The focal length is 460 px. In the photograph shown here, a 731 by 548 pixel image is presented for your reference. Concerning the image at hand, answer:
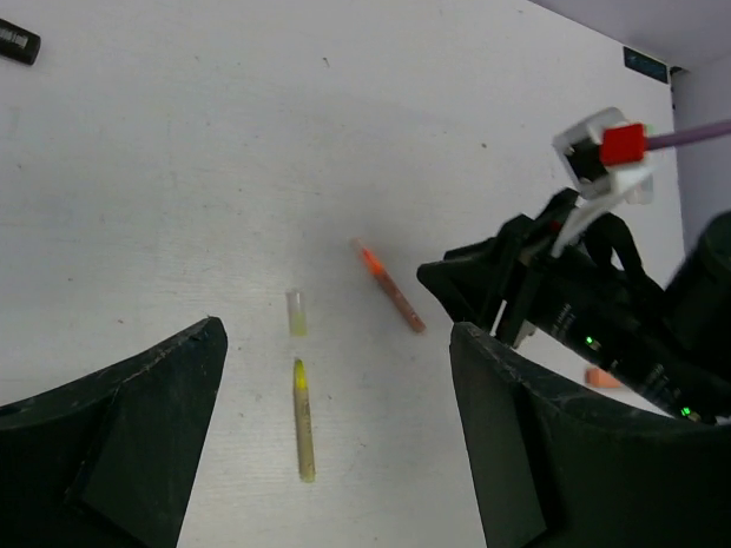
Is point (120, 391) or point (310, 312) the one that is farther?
point (310, 312)

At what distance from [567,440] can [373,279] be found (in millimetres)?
391

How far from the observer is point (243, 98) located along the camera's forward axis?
1.369 feet

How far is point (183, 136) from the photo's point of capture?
1.275ft

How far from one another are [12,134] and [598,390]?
658 millimetres

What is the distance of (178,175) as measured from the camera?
0.38 meters

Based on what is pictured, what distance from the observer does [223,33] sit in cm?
41.5

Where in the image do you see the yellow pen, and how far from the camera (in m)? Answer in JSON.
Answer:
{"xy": [302, 422], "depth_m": 0.404}

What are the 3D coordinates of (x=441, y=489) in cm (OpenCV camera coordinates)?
(7.7, 21.8, 46.5)

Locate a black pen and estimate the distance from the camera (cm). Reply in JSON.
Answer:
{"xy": [7, 37], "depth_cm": 32.7}

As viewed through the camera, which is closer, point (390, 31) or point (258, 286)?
point (258, 286)

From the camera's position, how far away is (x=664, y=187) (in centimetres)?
70.7

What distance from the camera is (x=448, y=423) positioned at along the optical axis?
478 mm

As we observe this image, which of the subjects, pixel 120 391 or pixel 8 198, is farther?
pixel 8 198

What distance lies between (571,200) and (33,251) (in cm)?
37.7

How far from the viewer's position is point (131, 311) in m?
0.35

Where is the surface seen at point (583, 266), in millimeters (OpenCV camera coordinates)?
(133, -4, 286)

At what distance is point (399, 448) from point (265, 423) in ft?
0.45

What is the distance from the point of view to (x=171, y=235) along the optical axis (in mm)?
375
